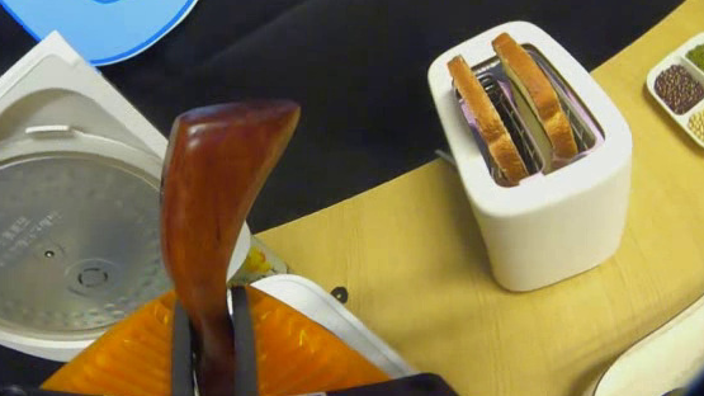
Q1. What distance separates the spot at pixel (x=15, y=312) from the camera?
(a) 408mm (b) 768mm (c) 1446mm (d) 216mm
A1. (d)

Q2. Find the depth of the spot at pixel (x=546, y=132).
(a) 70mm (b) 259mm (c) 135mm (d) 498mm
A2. (b)

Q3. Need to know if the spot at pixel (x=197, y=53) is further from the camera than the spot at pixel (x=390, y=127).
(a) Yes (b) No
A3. (b)

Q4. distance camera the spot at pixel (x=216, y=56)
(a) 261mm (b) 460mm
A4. (b)

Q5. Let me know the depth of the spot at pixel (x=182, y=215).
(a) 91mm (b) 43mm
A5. (a)

